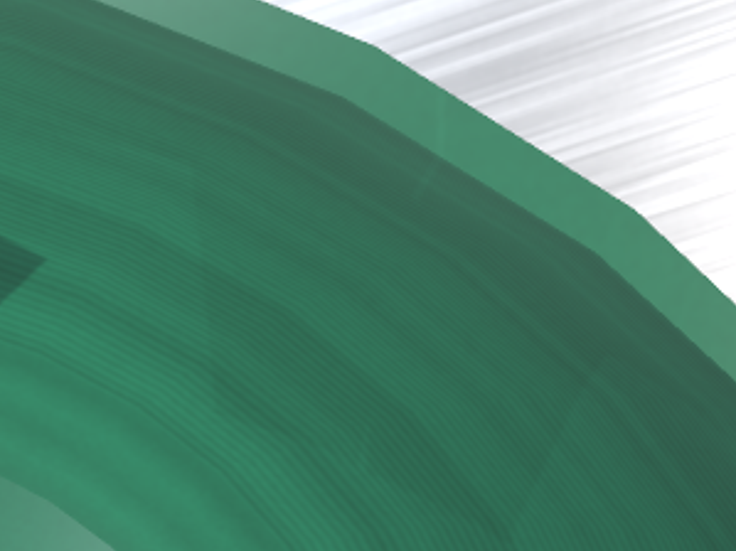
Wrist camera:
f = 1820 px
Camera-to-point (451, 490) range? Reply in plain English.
About 13.9 centimetres.
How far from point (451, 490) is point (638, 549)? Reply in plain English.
Around 1.5 centimetres, point to point.
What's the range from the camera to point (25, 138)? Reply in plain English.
It's roughly 11.7 centimetres from the lens.
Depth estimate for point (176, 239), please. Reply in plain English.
12.6 centimetres.
